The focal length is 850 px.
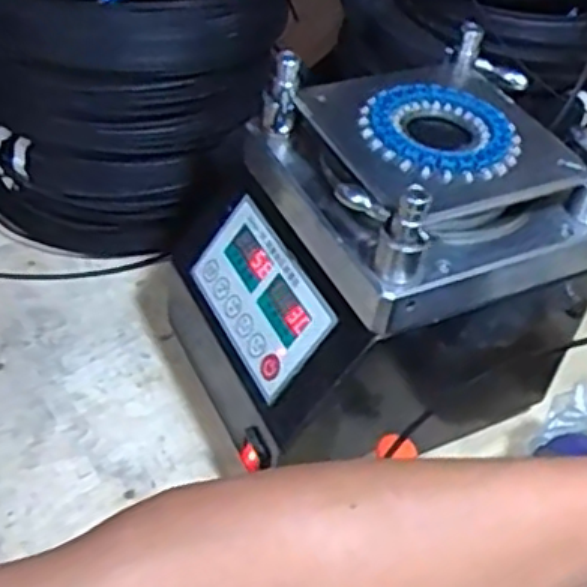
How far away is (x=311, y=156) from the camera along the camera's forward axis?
654 millimetres

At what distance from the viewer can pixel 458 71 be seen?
706 millimetres

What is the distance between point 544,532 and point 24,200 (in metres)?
0.662

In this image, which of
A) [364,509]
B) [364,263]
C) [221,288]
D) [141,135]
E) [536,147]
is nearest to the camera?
[364,509]

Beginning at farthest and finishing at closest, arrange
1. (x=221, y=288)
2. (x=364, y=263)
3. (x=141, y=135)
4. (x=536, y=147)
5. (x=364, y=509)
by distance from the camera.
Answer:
(x=141, y=135)
(x=221, y=288)
(x=536, y=147)
(x=364, y=263)
(x=364, y=509)

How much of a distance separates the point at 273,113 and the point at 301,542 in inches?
16.96

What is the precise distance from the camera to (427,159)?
0.591m

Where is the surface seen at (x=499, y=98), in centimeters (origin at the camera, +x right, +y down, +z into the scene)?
(17.7, -16.8, 71.9)

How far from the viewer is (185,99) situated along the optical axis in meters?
0.751

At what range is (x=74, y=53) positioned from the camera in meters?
0.702

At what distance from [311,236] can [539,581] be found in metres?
0.346

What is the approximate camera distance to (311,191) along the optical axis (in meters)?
0.628

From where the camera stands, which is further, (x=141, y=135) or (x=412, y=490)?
(x=141, y=135)

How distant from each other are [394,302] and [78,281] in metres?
0.413

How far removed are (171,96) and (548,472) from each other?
1.744ft

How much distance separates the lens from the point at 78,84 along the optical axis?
72.5cm

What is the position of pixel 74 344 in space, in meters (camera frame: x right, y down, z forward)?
(-0.205, 0.047, 0.793)

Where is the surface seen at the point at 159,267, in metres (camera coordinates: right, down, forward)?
(-0.138, -0.027, 0.874)

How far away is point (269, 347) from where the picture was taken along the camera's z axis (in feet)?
2.120

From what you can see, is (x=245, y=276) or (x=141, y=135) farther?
(x=141, y=135)

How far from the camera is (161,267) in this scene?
2.867 feet

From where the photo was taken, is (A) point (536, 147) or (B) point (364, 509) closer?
(B) point (364, 509)

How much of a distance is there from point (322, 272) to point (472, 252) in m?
0.107
